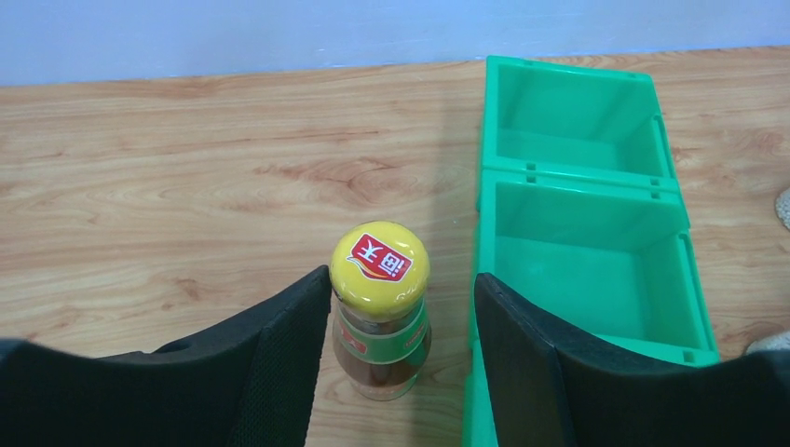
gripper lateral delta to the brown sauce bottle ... left: 0.2 in
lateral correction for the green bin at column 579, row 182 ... right
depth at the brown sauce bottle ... 5.1 in
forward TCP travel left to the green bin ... 5.0 in
